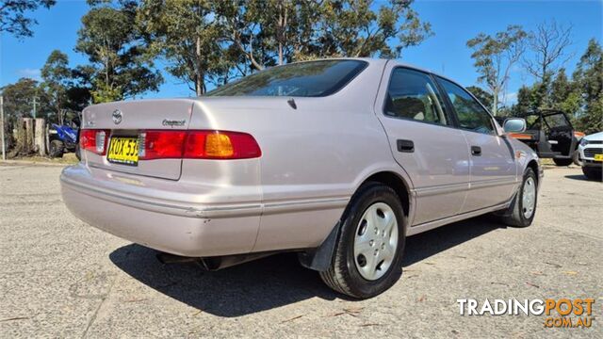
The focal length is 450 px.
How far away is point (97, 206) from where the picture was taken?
247 centimetres

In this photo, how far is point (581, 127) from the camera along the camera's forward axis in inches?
1147

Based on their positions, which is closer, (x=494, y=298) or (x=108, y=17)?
(x=494, y=298)

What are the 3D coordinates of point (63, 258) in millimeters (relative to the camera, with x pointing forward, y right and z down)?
(3389, -1792, 671)

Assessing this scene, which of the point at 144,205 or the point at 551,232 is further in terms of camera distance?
the point at 551,232

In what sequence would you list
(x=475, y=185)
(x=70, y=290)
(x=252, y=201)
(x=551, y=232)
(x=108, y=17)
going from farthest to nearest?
(x=108, y=17) > (x=551, y=232) > (x=475, y=185) > (x=70, y=290) > (x=252, y=201)

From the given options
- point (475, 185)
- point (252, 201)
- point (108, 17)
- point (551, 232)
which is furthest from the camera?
point (108, 17)

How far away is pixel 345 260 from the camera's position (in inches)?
98.9

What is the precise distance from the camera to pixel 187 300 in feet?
8.63

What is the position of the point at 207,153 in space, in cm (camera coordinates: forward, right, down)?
(205, -43, -8)

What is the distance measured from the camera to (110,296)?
8.80ft

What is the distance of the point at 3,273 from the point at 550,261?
4023 millimetres

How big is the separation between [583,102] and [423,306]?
46.3 metres

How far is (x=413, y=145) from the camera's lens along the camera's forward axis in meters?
2.93

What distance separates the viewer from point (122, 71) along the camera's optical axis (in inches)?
1316

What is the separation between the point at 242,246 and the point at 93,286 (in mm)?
1305

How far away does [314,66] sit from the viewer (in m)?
3.20

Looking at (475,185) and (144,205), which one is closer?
(144,205)

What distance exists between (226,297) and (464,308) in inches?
54.7

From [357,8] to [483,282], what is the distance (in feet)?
67.8

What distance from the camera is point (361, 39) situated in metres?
23.8

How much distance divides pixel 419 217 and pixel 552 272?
3.64 ft

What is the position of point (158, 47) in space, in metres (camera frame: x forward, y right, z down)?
(21.78, -6.91, -5.91)
